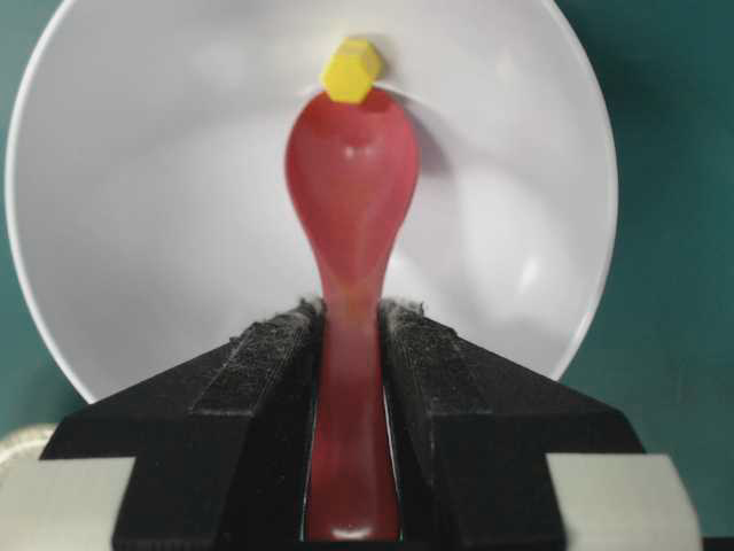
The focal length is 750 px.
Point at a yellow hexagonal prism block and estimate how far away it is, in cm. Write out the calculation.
Position in the image: (352, 68)
Edge pixels: (331, 55), (372, 86)
Span in pixels = sqrt((372 - 331)^2 + (86 - 55)^2) = 51 px
Actual span: about 1.4 cm
Distance = focal length * actual span / span in pixels = 750 * 1.4 / 51 = 20.6 cm
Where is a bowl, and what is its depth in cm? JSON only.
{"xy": [139, 230], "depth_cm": 22.7}
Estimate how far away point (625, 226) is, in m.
0.245
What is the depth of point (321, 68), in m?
0.232
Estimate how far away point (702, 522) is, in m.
0.255
